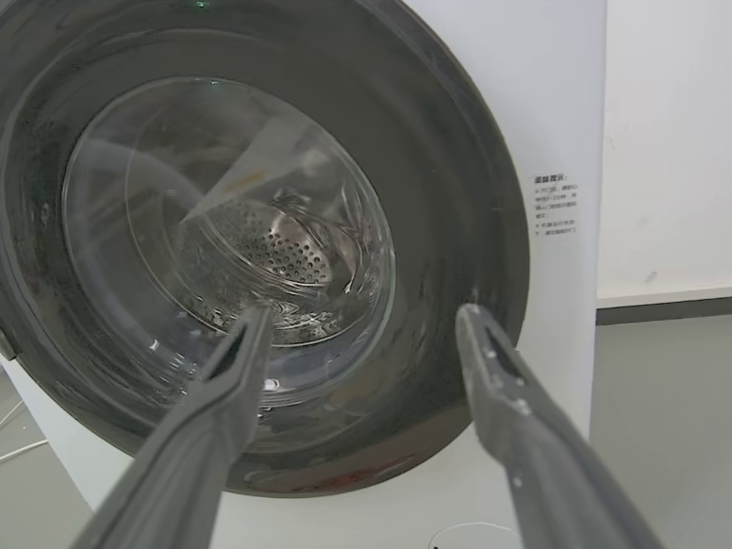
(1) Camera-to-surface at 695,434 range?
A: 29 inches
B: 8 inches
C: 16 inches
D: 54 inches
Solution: A
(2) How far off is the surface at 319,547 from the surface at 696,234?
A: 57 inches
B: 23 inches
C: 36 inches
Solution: C
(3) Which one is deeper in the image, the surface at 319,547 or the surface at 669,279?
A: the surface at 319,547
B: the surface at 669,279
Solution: B
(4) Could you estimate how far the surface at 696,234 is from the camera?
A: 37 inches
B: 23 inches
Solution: A
